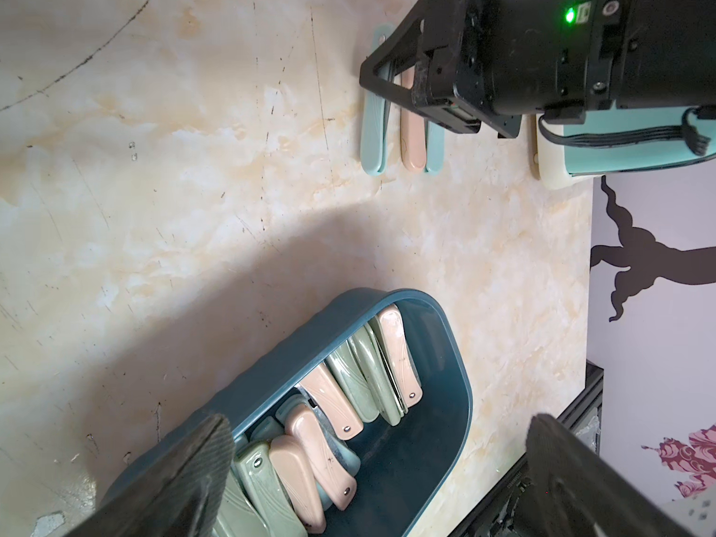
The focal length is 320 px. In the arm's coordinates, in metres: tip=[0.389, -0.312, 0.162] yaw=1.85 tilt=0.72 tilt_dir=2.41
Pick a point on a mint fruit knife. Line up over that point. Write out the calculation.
Mint fruit knife: pixel (374, 132)
Spot straight below the gripper: (246, 321)
Gap right in the image: about 0.095 m
Gap up in the image: about 0.125 m
Image right, in the arm's axes = (cos(yaw), sin(yaw)) = (cos(1.85), sin(1.85)) = (-0.276, 0.961)
Image up, in the arm's axes = (-sin(yaw), cos(yaw)) = (-0.961, -0.276)
Move = gap right * image right + gap up * image up = 0.095 * (-0.276, 0.961) + 0.125 * (-0.961, -0.276) = (-0.146, 0.057) m
New position = tip + move = (0.389, -0.312) + (-0.146, 0.057) = (0.243, -0.255) m
Length of the move = sqrt((-0.146)^2 + 0.057^2) = 0.157 m
Lined up to begin with (within 0.02 m)? 0.157 >= 0.02, so no
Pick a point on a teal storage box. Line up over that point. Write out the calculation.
Teal storage box: pixel (413, 464)
Spot straight below the gripper: (246, 321)
Gap right in the image: about 0.123 m
Gap up in the image: about -0.133 m
Image right, in the arm's axes = (cos(yaw), sin(yaw)) = (cos(1.85), sin(1.85)) = (-0.276, 0.961)
Image up, in the arm's axes = (-sin(yaw), cos(yaw)) = (-0.961, -0.276)
Move = gap right * image right + gap up * image up = 0.123 * (-0.276, 0.961) + (-0.133) * (-0.961, -0.276) = (0.094, 0.155) m
New position = tip + move = (0.389, -0.312) + (0.094, 0.155) = (0.483, -0.157) m
Length of the move = sqrt(0.094^2 + 0.155^2) = 0.181 m
Lined up to begin with (within 0.02 m)? 0.181 >= 0.02, so no
